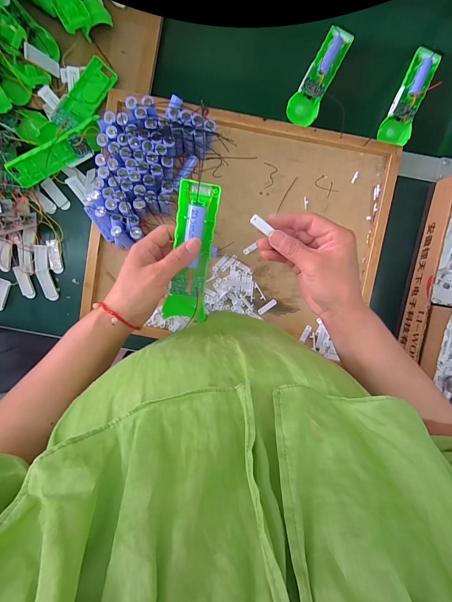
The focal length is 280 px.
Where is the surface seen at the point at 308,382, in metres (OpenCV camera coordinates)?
(0.069, 0.069, 0.231)

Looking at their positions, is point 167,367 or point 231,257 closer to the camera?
point 167,367

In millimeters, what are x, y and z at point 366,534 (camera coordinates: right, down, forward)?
(69, 115, 136)

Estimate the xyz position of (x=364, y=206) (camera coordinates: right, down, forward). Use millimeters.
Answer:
(250, -171, 497)

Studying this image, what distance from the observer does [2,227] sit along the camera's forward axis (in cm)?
47.5

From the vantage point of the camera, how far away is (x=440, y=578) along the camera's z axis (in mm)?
134

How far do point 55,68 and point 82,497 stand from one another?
624 mm

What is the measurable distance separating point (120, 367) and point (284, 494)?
16.1 cm

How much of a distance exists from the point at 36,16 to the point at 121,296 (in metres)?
0.560

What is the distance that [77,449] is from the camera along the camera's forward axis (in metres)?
0.165

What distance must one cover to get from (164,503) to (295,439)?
0.288 ft

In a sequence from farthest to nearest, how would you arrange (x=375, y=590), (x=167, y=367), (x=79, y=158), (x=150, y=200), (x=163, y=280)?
(x=79, y=158)
(x=150, y=200)
(x=163, y=280)
(x=167, y=367)
(x=375, y=590)

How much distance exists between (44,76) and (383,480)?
0.685 meters

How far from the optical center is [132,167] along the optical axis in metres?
0.428

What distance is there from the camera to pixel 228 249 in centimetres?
49.6

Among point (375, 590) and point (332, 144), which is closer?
point (375, 590)

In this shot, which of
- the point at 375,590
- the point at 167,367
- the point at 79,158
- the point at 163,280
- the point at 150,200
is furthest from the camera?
the point at 79,158

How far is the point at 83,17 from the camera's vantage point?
43.1cm

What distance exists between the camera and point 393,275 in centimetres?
52.6

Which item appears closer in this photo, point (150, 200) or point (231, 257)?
point (150, 200)

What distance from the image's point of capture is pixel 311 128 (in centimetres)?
47.3

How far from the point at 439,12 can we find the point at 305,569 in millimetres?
1215

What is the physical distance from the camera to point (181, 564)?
12.4 centimetres
